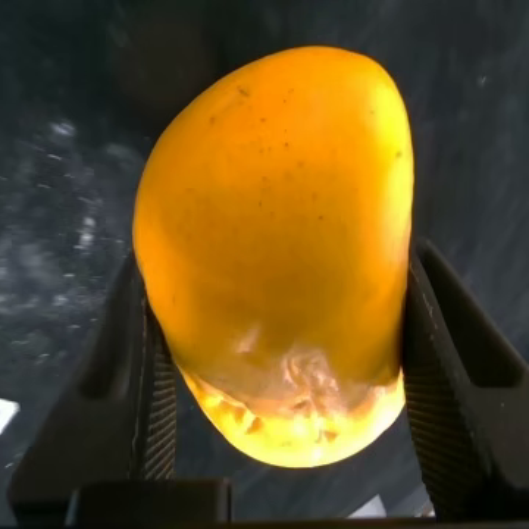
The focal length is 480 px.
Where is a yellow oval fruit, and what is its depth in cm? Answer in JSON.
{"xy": [271, 222], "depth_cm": 7.7}
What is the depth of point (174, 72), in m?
0.151
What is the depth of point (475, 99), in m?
0.240
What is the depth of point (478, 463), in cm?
6.5
